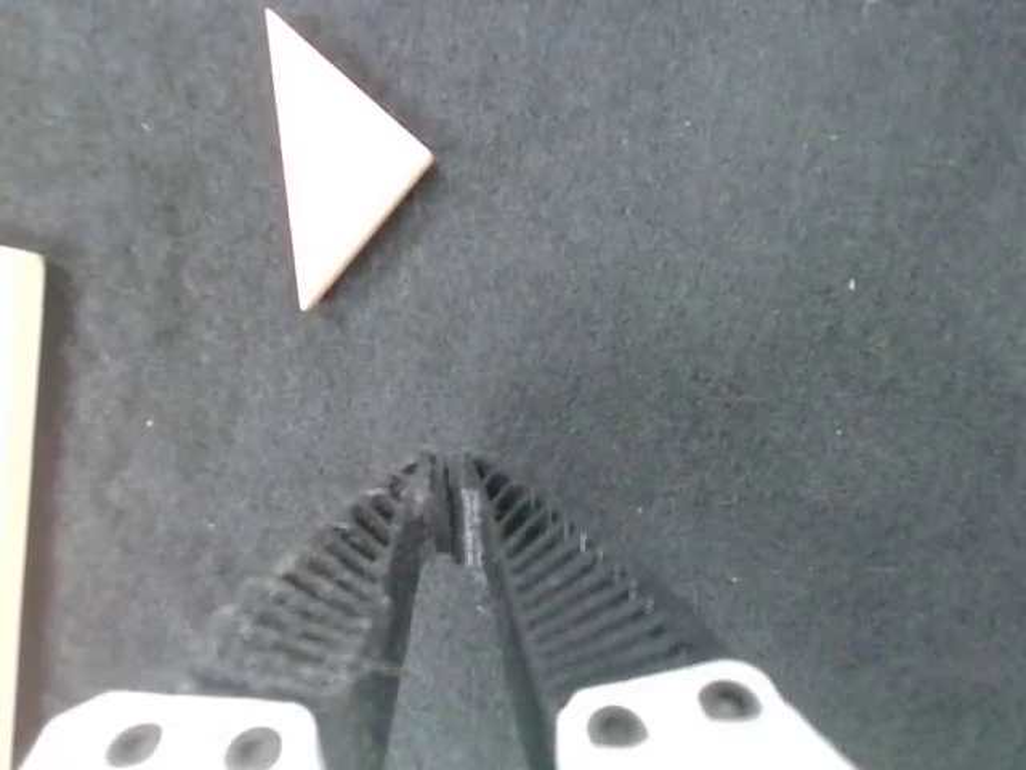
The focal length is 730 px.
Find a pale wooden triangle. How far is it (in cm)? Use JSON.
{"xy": [337, 161], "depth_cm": 12.1}
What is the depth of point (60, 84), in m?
0.125
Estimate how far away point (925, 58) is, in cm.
12.9
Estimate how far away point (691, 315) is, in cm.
13.5
